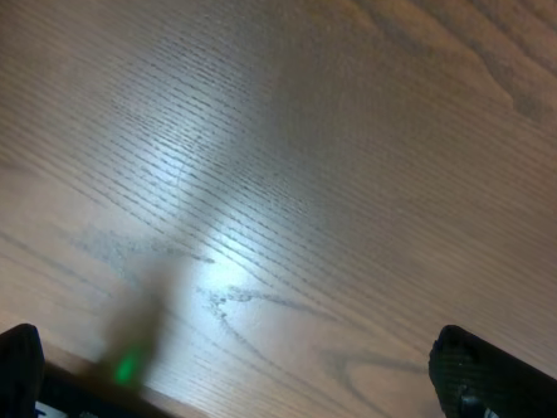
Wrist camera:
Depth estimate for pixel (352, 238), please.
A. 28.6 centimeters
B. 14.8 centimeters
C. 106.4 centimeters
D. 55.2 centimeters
A. 28.6 centimeters
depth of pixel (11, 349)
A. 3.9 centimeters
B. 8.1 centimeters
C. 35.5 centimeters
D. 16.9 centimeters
B. 8.1 centimeters
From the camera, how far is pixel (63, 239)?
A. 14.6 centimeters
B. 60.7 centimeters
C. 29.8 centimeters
C. 29.8 centimeters
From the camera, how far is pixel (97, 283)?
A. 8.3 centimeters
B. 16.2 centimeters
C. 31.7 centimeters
C. 31.7 centimeters
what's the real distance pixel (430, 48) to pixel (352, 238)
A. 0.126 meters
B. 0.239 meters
A. 0.126 meters
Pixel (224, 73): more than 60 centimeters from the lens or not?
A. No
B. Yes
A. No
